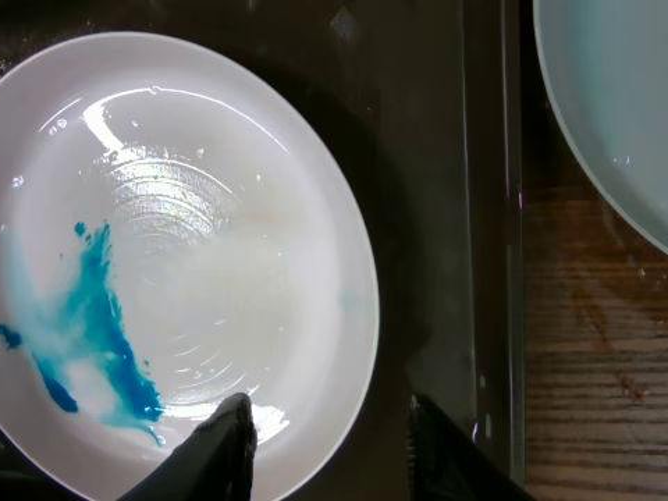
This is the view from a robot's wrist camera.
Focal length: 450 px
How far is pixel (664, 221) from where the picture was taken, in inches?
5.3 inches

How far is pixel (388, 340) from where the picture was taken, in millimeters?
166 millimeters

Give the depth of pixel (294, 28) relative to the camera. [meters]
0.156 meters

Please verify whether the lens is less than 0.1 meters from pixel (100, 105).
no

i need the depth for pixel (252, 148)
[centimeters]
16.1 centimeters

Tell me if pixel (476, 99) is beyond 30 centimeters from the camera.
no

